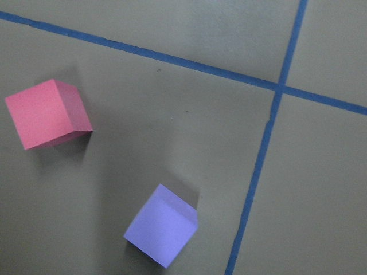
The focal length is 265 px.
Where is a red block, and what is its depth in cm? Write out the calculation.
Location: (48, 114)
Edge pixels: (15, 126), (82, 101)
Apparent size = √((82 - 15)² + (126 - 101)²) = 72 px
True size ≈ 8.3 cm
Depth = focal length · true size / apparent size = 265 · 8.3 / 72 = 30.5 cm
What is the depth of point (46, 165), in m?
0.356
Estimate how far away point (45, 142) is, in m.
0.294
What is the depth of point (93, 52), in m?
0.350
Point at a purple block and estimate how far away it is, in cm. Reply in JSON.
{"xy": [162, 232], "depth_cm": 28.9}
